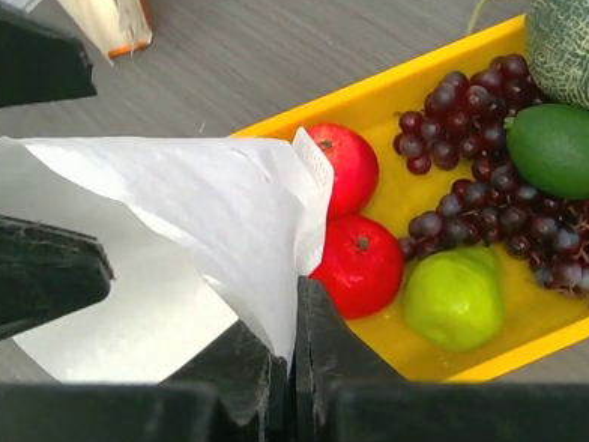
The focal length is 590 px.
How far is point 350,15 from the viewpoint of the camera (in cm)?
56.3

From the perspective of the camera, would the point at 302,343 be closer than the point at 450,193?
Yes

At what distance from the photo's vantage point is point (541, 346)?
39.2 centimetres

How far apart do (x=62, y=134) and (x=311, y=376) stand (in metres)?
0.540

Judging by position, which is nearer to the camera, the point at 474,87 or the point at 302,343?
the point at 302,343

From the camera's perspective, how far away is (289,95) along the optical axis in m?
0.545

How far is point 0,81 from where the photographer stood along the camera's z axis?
0.512 feet

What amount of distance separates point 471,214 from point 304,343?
0.384 m

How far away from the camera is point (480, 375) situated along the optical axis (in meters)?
0.392

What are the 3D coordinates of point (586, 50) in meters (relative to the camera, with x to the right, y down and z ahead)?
(0.194, -0.113, 0.384)

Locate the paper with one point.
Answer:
[182,235]

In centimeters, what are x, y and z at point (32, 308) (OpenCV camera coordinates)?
(-5.2, 1.7, 11.7)

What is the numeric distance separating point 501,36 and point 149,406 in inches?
19.51

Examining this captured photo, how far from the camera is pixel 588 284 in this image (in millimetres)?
417

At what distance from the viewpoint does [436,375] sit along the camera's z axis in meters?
0.452

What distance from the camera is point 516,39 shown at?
475 mm

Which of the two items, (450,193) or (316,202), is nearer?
(316,202)

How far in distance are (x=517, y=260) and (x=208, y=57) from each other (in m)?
0.339
